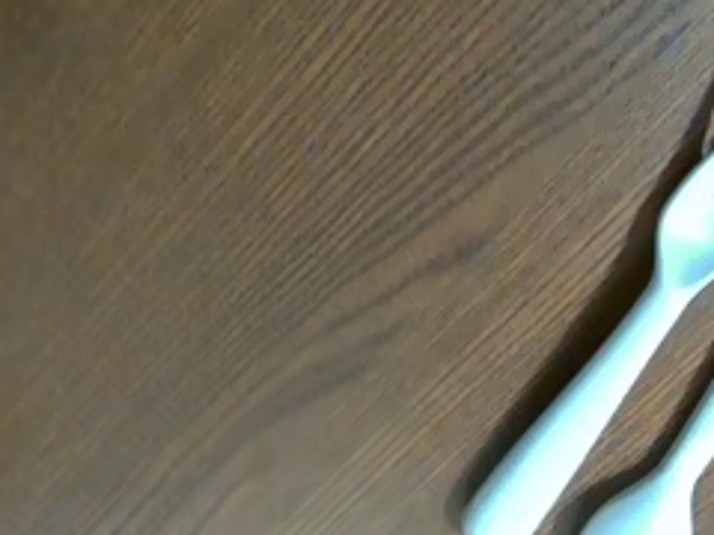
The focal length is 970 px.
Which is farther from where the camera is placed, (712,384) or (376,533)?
(376,533)

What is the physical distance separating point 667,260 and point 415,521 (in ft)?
0.38

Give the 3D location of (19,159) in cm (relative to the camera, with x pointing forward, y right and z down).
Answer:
(26.0, -9.0, -2.9)

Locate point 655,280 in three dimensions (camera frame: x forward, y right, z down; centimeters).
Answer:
(25.5, 8.0, 0.3)

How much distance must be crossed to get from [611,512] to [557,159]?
11.2 centimetres

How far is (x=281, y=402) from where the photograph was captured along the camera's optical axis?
0.29 m

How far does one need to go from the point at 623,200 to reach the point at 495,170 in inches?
1.41

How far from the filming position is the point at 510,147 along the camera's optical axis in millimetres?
251

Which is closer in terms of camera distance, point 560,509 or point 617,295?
point 617,295

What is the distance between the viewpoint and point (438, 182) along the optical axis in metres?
0.26

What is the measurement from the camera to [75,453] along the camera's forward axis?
0.987ft

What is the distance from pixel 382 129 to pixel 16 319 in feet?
0.39

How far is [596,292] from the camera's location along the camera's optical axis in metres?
0.27

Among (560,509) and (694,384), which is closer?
(694,384)

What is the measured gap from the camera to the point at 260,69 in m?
0.25

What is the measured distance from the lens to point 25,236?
0.27 m

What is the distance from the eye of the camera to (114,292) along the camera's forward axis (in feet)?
0.91

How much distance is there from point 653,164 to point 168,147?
12.8cm

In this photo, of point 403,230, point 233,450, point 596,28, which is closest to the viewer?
point 596,28

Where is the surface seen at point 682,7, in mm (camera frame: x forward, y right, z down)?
(233, 82, -65)

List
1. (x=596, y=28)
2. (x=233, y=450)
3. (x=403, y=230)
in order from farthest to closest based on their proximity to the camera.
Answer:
(x=233, y=450) > (x=403, y=230) > (x=596, y=28)

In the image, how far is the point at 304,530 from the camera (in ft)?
1.02

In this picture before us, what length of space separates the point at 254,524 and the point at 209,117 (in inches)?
5.19
